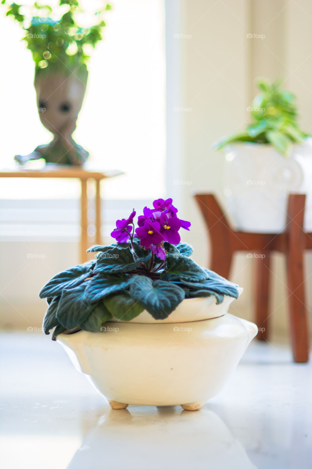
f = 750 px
Length of the wooden plant stand, in cm?
31.8 centimeters
So how long's the wooden stand leg @ 297,278, in cm?
27.1 centimeters
Estimate depth: the wooden stand leg @ 297,278. Measure in cm.
122.4 centimeters
How distant is the wooden plant stand @ 266,246 from the white ceramic pot @ 160,358, in cm?
45.6 centimeters
